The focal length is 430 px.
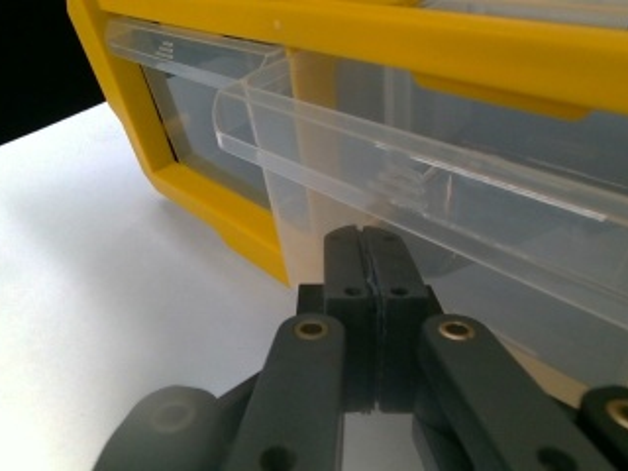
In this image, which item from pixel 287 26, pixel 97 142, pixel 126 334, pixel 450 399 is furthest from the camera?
pixel 97 142

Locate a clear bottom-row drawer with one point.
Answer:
(519, 209)

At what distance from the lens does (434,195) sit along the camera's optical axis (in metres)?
0.078

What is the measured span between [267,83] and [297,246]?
0.202 ft

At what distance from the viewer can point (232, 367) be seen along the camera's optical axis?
0.557ft

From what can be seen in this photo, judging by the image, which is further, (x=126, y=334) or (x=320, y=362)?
(x=126, y=334)

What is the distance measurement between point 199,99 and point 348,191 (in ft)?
0.417

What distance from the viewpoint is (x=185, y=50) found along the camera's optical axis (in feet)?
0.514

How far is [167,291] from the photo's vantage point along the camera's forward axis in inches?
8.13

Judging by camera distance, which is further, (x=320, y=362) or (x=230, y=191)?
(x=230, y=191)

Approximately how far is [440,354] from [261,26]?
105mm

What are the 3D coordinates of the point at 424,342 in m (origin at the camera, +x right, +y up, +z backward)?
(0.018, -0.018, -0.070)

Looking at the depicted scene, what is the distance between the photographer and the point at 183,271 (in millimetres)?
215

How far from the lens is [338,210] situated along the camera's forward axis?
0.115 metres

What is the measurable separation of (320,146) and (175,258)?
15.3 cm

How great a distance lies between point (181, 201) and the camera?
0.771ft

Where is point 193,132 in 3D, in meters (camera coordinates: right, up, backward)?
(-0.061, 0.052, -0.218)

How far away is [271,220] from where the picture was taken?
199 mm
